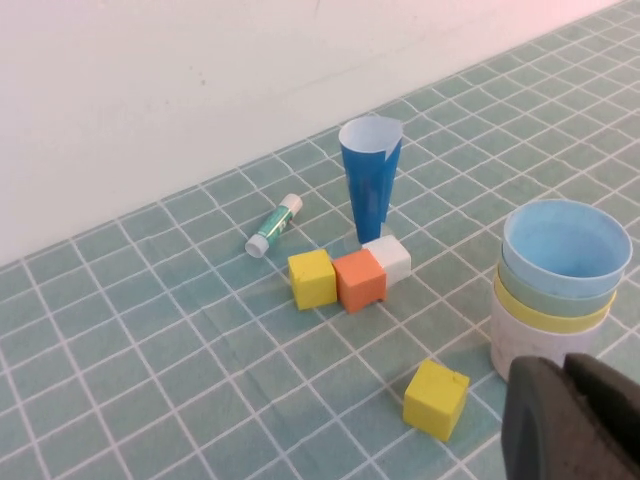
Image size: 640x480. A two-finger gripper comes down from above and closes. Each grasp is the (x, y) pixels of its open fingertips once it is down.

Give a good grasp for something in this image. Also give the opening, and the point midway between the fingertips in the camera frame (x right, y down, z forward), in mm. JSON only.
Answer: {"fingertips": [[286, 296], [389, 294]], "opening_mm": 90, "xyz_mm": [15, 43, 528]}

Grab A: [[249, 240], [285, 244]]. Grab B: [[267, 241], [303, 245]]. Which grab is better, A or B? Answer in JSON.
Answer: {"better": "A", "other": "finger_hits_object"}

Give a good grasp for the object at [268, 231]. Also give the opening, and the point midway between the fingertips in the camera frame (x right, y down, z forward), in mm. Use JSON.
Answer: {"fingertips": [[260, 222], [295, 233]], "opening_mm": 40, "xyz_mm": [-43, -18, 606]}

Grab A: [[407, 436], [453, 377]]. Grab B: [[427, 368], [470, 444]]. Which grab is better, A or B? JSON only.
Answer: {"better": "B", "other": "blocked"}

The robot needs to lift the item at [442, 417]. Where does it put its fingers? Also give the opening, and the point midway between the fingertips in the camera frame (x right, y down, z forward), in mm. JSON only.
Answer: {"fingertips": [[398, 390], [472, 425]], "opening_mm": 58, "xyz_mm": [82, 118, 443]}

